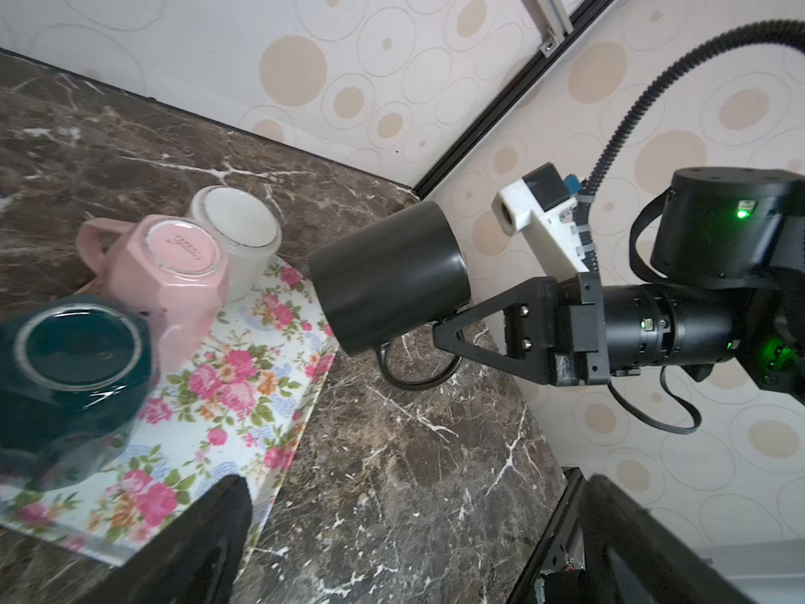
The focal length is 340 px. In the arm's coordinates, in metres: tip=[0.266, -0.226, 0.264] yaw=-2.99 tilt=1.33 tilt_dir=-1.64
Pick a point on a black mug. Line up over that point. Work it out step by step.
Black mug: at (388, 274)
Where the gripper would land: (160, 595)
Gap right in the picture ~ 0.018 m
Gap up in the picture ~ 0.137 m
Picture right, in the arm's axes = (cos(yaw), sin(yaw)) = (cos(-2.99), sin(-2.99)) = (-0.989, -0.151)
Picture up, in the arm's axes = (-sin(yaw), cos(yaw)) = (0.151, -0.989)
Move = gap right * picture right + gap up * picture up = 0.018 * (-0.989, -0.151) + 0.137 * (0.151, -0.989) = (0.003, -0.138) m
Target = tip + move = (0.266, -0.226) + (0.003, -0.138) = (0.269, -0.364) m
Distance to move = sqrt(0.003**2 + (-0.138)**2) = 0.138 m
Lined up before the move (within 0.02 m)? 0.138 >= 0.02, so no
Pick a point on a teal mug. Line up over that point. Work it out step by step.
Teal mug: at (65, 377)
Where the gripper would land: (160, 595)
Gap right in the picture ~ -0.099 m
Gap up in the picture ~ 0.063 m
Picture right, in the arm's axes = (cos(yaw), sin(yaw)) = (cos(-2.99), sin(-2.99)) = (-0.989, -0.151)
Picture up, in the arm's axes = (-sin(yaw), cos(yaw)) = (0.151, -0.989)
Move = gap right * picture right + gap up * picture up = -0.099 * (-0.989, -0.151) + 0.063 * (0.151, -0.989) = (0.107, -0.047) m
Target = tip + move = (0.266, -0.226) + (0.107, -0.047) = (0.373, -0.273) m
Distance to move = sqrt(0.107**2 + (-0.047)**2) = 0.117 m
Lined up before the move (within 0.02 m)? 0.117 >= 0.02, so no
